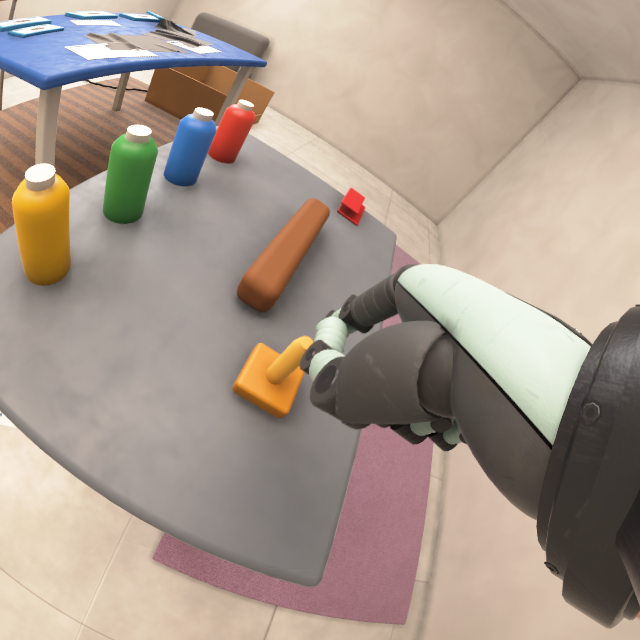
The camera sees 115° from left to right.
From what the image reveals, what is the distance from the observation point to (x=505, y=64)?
1962 millimetres

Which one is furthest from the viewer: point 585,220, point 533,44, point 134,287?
point 533,44

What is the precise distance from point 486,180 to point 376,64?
5.306 ft

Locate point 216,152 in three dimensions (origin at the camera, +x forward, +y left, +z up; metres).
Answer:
(0.418, 0.157, 0.254)

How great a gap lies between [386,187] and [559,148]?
6.036 feet

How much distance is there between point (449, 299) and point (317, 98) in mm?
3516

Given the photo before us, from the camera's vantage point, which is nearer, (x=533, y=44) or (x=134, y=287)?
(x=134, y=287)

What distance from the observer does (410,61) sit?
2254mm

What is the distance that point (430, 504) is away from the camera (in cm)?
119.2

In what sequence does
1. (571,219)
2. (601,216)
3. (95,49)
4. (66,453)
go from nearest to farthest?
(66,453) < (95,49) < (601,216) < (571,219)

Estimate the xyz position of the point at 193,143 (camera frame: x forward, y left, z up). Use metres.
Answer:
(0.310, 0.147, 0.206)

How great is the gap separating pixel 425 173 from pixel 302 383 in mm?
3347

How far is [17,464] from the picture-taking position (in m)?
0.521

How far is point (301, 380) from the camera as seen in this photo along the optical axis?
27.5 centimetres

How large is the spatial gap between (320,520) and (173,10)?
15.005ft

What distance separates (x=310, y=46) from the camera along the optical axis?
2364 mm

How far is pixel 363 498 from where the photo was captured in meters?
1.047

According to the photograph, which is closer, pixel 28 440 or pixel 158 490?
pixel 158 490

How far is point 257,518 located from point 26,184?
292 millimetres

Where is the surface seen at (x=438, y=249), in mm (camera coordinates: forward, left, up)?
(2915, -1161, 691)

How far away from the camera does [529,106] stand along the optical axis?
2.151 m

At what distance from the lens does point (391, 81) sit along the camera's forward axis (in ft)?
8.028
